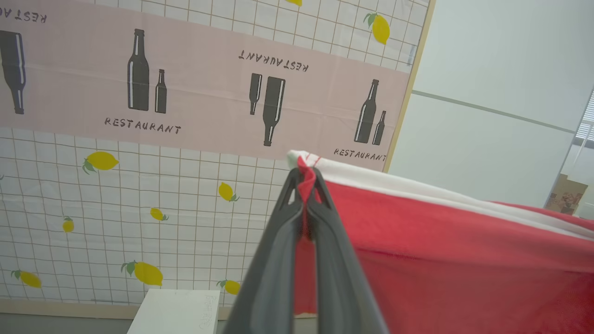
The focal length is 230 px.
> Distance, the white box at (176, 313) to the lemon-and-bottle printed backdrop at (139, 93), in inches?
It comes to 24.1 in.
> What is the range offset of the surface at (458, 71) behind the surface at (287, 89), in inches?
It's 12.4 in farther away.
> How far back is the white box at (176, 313) relative to the lemon-and-bottle printed backdrop at (139, 93), as seen by the camera, in inches?
About 4.4 in.
> Which of the surface at (242, 150) and the surface at (418, 138) is at the greater distance from the camera?
The surface at (418, 138) sits farther back.
> From this vantage point, how far off is the surface at (432, 152), in inches?
It's roughly 38.8 in from the lens.
